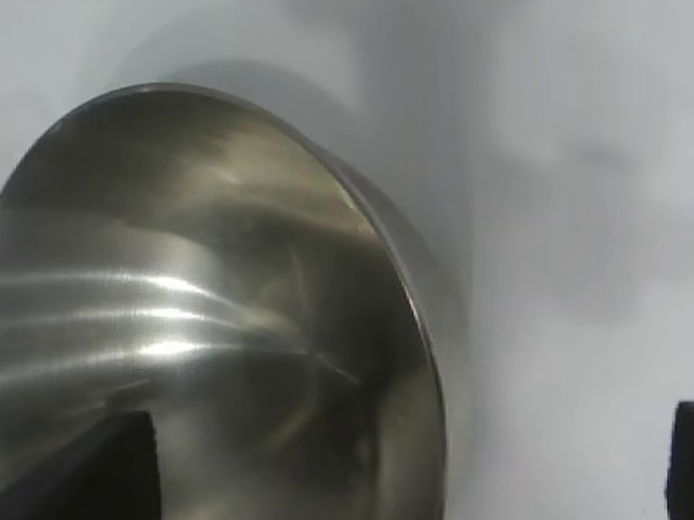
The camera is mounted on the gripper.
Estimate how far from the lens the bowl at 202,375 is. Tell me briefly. Depth: 33 centimeters.
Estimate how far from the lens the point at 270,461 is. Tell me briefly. Depth: 31 centimeters.
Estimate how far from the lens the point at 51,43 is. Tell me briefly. Depth: 38 centimeters.
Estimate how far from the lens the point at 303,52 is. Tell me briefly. Depth: 31 centimeters.
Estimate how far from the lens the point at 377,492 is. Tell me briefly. Depth: 29 centimeters.
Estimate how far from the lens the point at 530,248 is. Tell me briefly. Depth: 27 centimeters.
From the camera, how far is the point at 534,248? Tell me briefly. The depth is 27 centimeters.
